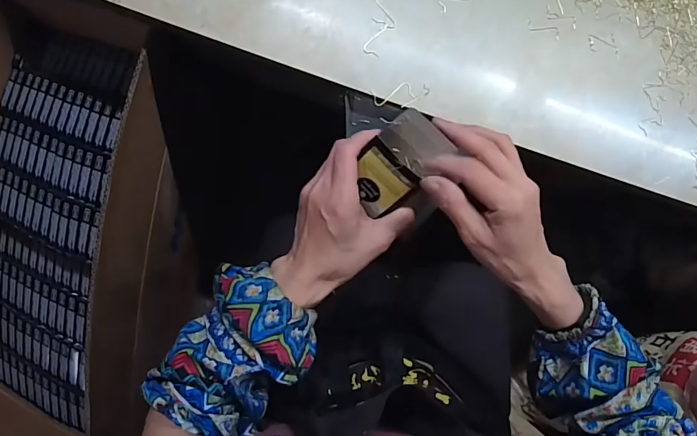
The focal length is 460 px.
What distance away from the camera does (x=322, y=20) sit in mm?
412

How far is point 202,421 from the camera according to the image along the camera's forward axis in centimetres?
34.3

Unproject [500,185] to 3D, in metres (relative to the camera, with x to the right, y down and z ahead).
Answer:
(0.108, -0.022, 0.312)

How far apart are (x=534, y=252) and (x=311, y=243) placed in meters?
0.18

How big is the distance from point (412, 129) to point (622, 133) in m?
0.25

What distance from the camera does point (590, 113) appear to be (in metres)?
0.41

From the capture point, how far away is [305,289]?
0.37 meters

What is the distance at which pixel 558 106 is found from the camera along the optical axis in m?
0.41

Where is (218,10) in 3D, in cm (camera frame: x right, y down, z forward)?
(-14.0, -19.4, 40.9)

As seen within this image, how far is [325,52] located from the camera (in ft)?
1.34

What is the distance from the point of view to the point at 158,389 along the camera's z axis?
1.163ft

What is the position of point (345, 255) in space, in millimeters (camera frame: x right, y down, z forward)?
(-3, 30, 369)

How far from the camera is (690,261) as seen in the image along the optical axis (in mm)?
827

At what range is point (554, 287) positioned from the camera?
13.25 inches
